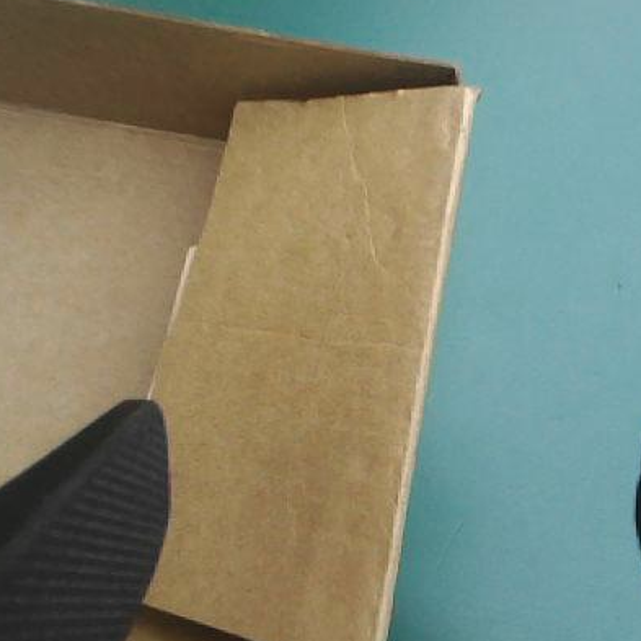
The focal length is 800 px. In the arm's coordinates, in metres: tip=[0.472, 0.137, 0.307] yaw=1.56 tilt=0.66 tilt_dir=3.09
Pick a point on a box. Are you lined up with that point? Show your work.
Box: at (134, 204)
Spot straight below the gripper: (386, 478)
Error right in the picture ≈ -0.111 m
Error up in the picture ≈ 0.118 m
Picture right, in the arm's axes = (cos(yaw), sin(yaw)) = (cos(1.56), sin(1.56)) = (0.011, 1.000)
Picture up, in the arm's axes = (-sin(yaw), cos(yaw)) = (-1.000, 0.011)
Move = error right · picture right + error up · picture up = -0.111 · (0.011, 1.000) + 0.118 · (-1.000, 0.011) = (-0.119, -0.110) m
Goal = tip + move = (0.472, 0.137) + (-0.119, -0.110) = (0.353, 0.027) m
Distance to move = √((-0.119)² + (-0.110)²) = 0.162 m
Lined up (within 0.02 m)? 0.162 ≥ 0.02, so no
